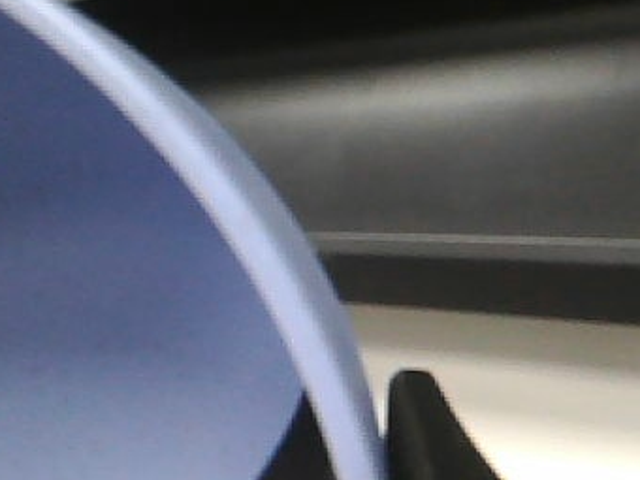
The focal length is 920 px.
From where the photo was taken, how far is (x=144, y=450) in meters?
0.150

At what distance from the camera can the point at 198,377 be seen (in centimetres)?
14.3

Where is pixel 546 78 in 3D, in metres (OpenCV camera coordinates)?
(0.081, -0.058, 0.323)

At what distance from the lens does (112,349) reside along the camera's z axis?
148 mm

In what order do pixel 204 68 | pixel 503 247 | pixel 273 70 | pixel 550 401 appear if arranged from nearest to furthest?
pixel 503 247
pixel 550 401
pixel 273 70
pixel 204 68

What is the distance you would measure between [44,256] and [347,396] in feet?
0.248

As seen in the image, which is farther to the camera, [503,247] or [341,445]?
[503,247]

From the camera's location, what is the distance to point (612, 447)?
0.338 metres

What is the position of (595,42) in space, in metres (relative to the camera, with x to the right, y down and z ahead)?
(0.096, -0.068, 0.312)

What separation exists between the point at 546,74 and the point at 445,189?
0.181ft

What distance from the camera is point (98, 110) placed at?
0.126 metres

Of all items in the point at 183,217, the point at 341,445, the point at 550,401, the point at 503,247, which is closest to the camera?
the point at 341,445

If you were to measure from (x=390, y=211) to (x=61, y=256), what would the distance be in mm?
211

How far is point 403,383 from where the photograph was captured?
109 millimetres

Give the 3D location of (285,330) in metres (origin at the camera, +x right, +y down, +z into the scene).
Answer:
(-0.003, 0.009, 0.090)

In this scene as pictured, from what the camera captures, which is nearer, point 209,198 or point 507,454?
point 209,198

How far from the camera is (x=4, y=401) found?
0.155 metres

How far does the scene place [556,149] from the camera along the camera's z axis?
31.6 centimetres

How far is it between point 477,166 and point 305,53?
102 mm

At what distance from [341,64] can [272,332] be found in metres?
0.261

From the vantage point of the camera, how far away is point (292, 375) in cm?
13.6

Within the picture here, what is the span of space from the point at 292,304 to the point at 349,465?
0.052ft

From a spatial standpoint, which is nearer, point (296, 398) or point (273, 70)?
point (296, 398)
